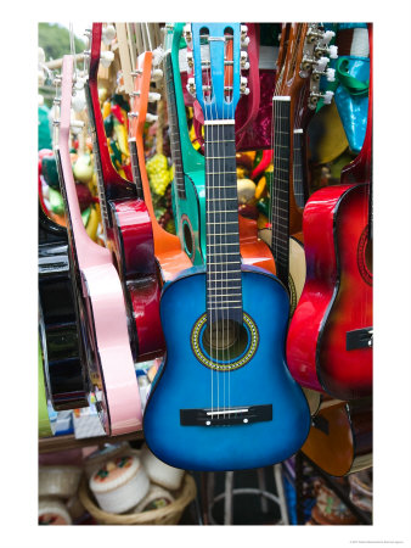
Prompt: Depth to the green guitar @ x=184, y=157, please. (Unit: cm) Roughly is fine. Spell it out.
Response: one hundred forty-eight centimetres

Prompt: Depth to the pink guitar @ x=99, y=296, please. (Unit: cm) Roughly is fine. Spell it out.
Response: one hundred thirty-five centimetres

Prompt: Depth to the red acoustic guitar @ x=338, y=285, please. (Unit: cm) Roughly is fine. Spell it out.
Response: one hundred thirty-eight centimetres

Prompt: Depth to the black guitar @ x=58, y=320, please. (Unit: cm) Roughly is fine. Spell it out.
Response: one hundred thirty-nine centimetres

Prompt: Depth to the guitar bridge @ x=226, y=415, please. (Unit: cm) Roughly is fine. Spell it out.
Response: one hundred thirty-six centimetres

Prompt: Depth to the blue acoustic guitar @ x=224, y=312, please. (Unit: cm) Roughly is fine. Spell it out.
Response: one hundred thirty-five centimetres

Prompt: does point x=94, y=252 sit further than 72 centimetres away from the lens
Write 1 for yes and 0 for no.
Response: 1

